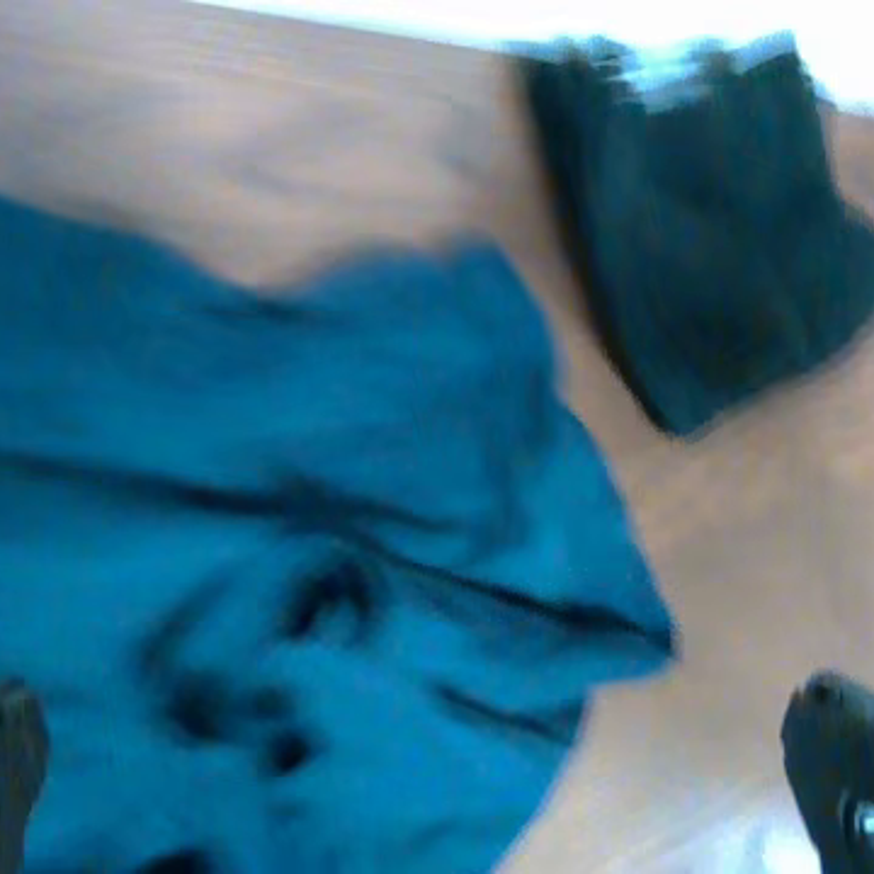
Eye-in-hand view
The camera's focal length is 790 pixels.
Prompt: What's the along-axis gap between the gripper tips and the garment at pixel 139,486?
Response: Around 22 cm to go.

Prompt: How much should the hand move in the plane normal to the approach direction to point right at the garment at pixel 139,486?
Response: It's 12 cm to the left and 9 cm down.

